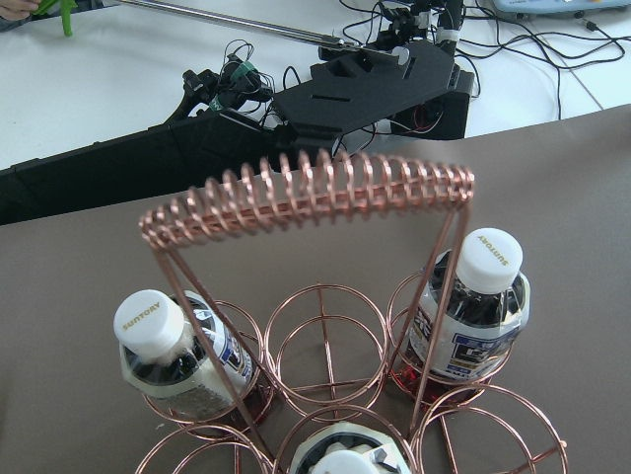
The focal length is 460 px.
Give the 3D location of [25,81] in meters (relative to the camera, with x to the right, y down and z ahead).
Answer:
(-0.608, -0.331, 0.954)

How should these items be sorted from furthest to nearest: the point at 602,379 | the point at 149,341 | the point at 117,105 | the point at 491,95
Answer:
the point at 117,105 → the point at 491,95 → the point at 602,379 → the point at 149,341

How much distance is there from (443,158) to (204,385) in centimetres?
40.8

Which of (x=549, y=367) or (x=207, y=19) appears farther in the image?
(x=207, y=19)

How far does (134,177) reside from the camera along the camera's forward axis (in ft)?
2.07

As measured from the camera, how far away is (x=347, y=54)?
71.9cm

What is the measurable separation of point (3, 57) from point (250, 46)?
22.11 inches

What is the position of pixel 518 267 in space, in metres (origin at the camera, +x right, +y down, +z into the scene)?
(0.109, 0.015, 0.248)

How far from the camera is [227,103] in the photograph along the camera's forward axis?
71.5 cm

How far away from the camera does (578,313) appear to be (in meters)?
0.44

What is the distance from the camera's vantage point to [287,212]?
0.450ft

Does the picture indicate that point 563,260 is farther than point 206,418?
Yes

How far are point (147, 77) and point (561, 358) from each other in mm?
881

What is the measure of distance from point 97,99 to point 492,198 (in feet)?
2.54

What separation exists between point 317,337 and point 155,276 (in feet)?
0.63

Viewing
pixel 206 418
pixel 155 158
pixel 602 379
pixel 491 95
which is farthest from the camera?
pixel 491 95

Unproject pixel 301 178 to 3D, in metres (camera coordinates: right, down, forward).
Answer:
(-0.004, -0.018, 0.138)

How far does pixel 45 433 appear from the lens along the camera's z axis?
1.348 feet

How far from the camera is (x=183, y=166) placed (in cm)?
63.5

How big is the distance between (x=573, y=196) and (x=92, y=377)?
540 mm

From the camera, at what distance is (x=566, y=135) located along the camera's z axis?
567mm

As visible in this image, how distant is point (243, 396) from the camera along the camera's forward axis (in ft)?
1.06

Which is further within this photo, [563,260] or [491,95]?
[491,95]
